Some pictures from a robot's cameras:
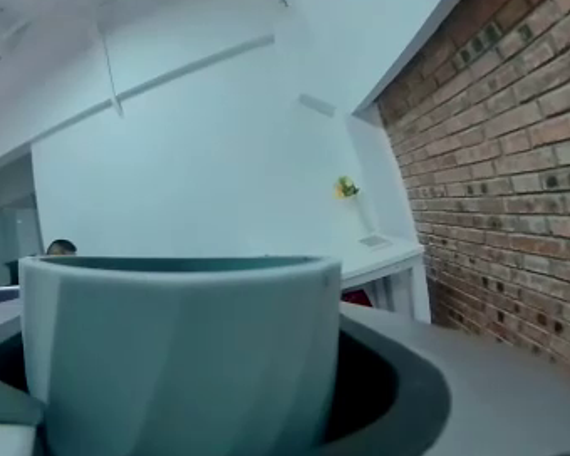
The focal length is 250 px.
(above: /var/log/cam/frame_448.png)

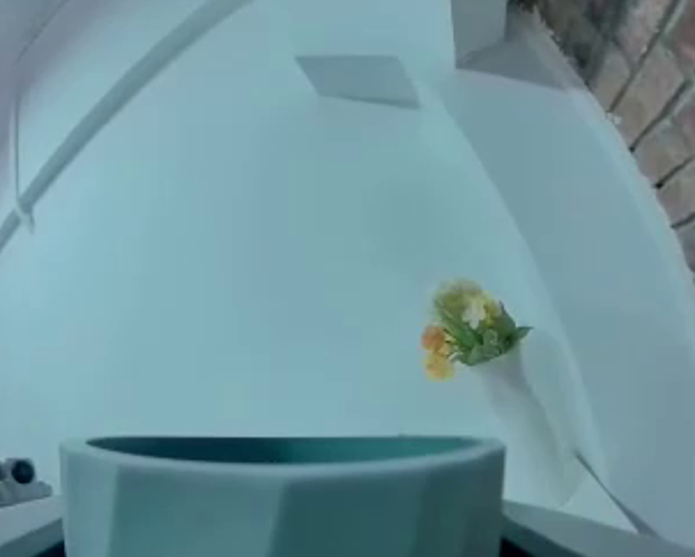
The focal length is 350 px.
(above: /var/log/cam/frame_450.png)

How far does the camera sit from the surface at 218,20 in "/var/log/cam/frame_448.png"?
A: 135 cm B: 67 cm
A
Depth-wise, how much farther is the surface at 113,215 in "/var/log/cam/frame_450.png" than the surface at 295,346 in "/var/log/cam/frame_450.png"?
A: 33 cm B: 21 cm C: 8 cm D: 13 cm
B
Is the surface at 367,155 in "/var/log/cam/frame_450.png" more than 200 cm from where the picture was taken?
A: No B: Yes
A
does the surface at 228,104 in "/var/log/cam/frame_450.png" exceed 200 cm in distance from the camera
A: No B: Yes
A
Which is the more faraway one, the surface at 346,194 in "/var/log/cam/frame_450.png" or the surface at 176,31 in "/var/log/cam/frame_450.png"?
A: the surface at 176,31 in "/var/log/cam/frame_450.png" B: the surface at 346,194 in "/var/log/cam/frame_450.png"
A
